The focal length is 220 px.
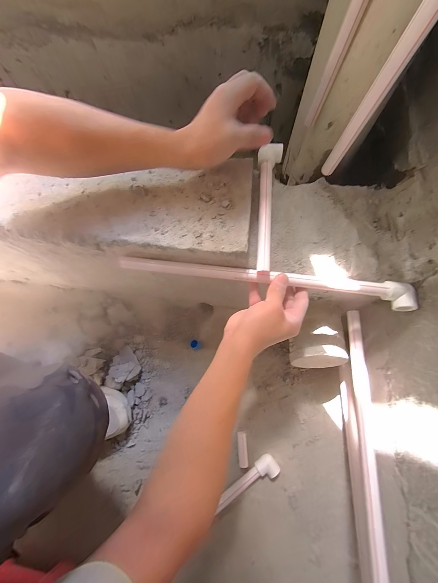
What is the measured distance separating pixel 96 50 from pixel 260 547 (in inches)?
49.39

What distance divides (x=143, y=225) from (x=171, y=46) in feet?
1.88

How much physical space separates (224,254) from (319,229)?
17.5 centimetres

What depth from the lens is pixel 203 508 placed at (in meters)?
0.23

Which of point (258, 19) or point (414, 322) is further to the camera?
point (258, 19)

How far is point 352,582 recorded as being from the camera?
39.5 cm

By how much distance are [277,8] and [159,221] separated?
571 mm

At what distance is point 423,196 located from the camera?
33.0 cm

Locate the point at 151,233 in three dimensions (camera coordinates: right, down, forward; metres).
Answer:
(-0.103, -0.088, 0.329)

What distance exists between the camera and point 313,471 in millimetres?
476

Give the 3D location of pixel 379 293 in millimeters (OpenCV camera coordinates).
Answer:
(246, 4, 330)

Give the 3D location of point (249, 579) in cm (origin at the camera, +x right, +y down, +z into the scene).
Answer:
(6.2, 58.7, 43.7)

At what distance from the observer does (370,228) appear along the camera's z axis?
1.209 feet

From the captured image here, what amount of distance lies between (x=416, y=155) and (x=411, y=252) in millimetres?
168

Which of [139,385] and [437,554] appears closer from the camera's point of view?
[437,554]

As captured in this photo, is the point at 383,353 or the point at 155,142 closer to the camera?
the point at 155,142

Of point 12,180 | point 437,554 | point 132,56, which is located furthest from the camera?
point 132,56

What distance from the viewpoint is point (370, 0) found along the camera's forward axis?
257 millimetres

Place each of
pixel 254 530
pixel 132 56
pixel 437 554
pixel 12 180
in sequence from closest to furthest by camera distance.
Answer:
pixel 437 554 < pixel 12 180 < pixel 254 530 < pixel 132 56

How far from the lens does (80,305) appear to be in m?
0.62

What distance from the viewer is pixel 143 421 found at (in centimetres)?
52.9

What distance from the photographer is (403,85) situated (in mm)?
395

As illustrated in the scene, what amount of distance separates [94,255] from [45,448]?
293mm
